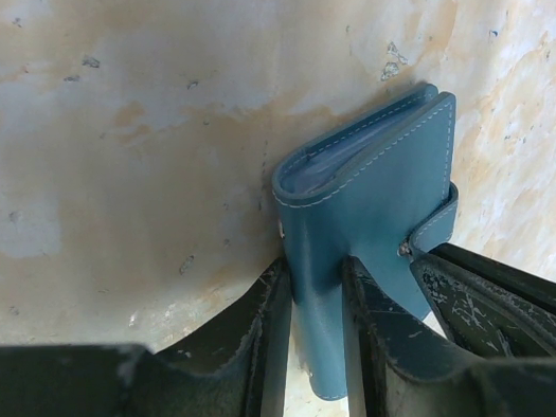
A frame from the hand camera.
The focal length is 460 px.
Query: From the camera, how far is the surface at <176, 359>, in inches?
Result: 2.9 in
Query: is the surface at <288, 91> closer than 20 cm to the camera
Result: Yes
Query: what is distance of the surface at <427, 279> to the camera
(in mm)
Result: 153 mm
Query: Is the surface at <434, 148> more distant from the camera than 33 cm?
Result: No
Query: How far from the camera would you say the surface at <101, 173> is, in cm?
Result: 10.3 cm
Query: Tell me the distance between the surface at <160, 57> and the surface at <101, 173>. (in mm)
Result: 28 mm
